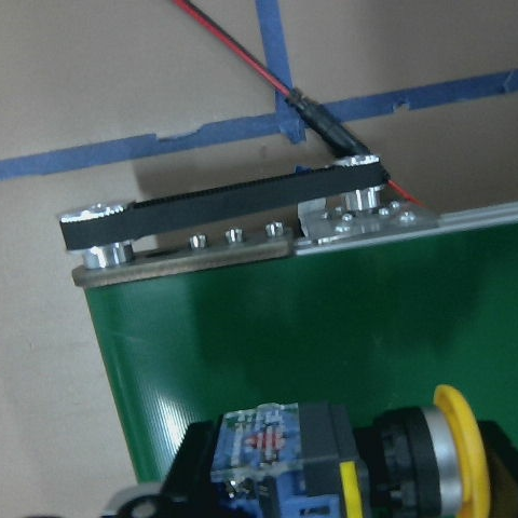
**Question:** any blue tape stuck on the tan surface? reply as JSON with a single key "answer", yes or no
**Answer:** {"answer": "yes"}

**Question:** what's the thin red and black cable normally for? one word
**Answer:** Power

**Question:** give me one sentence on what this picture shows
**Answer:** A close view of a green conveyor-like surface with a black drive belt looped over two metal pulleys along its edge, and some blurry hardware at the bottom.

